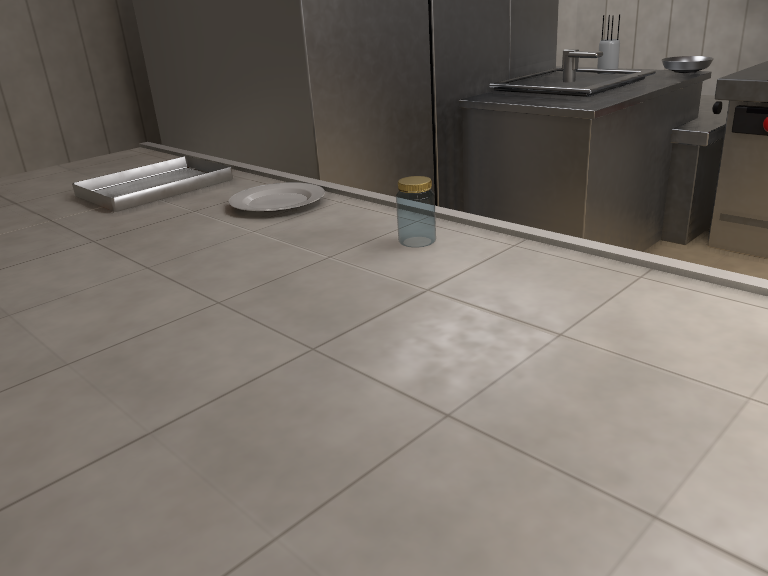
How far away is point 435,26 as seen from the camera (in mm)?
3201

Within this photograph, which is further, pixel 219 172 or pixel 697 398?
pixel 219 172

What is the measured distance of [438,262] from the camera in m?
1.439

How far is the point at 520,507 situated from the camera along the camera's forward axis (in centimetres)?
75.8

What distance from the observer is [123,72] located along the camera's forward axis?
400.9 centimetres

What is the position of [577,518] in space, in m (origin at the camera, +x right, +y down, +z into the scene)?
(0.218, 0.259, 0.737)

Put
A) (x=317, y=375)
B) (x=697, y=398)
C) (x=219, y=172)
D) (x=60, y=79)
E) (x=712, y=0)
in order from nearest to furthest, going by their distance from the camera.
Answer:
(x=697, y=398) < (x=317, y=375) < (x=219, y=172) < (x=60, y=79) < (x=712, y=0)

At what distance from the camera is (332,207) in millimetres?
1854

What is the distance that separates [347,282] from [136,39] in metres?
3.366

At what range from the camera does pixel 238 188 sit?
2103mm

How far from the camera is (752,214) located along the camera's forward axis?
360.0cm

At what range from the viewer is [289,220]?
5.816ft

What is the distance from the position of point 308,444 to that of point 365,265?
622 mm

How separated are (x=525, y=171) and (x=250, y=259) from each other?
216.6cm

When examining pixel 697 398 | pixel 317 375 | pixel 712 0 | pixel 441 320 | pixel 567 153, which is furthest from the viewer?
pixel 712 0

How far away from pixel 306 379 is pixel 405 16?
2459 millimetres

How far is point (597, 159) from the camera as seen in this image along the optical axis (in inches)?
123.92

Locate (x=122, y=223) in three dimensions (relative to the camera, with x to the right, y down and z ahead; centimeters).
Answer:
(-73.5, -18.1, 184.5)

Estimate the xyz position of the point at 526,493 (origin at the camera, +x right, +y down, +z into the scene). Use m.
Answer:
(0.169, 0.244, 0.778)

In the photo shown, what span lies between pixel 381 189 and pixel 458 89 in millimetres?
723

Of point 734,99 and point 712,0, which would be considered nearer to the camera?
point 734,99

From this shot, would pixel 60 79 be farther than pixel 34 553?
Yes

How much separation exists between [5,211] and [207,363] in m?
1.329
